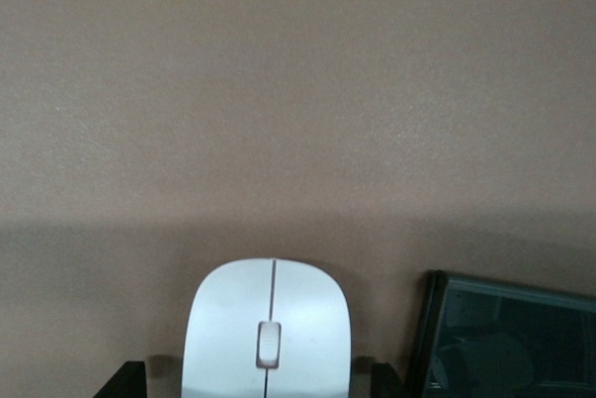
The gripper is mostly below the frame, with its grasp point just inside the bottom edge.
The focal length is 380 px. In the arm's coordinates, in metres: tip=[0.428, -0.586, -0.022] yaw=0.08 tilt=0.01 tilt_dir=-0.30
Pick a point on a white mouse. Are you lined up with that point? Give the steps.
White mouse: at (268, 367)
Going straight down, the gripper lands at: (258, 387)
Gap right in the picture ≈ 0.006 m
Gap up in the picture ≈ 0.026 m
Picture right, in the arm's axes = (cos(yaw), sin(yaw)) = (cos(0.08), sin(0.08)) = (0.997, 0.080)
Picture up, in the arm's axes = (-sin(yaw), cos(yaw)) = (-0.080, 0.997)
Move = gap right × picture right + gap up × picture up = 0.006 × (0.997, 0.080) + 0.026 × (-0.080, 0.997) = (0.004, 0.026) m
New position = tip + move = (0.428, -0.586) + (0.004, 0.026) = (0.432, -0.560) m
Distance to move = √(0.004² + 0.026²) = 0.026 m
Lined up (within 0.02 m)? 0.026 ≥ 0.02, so no
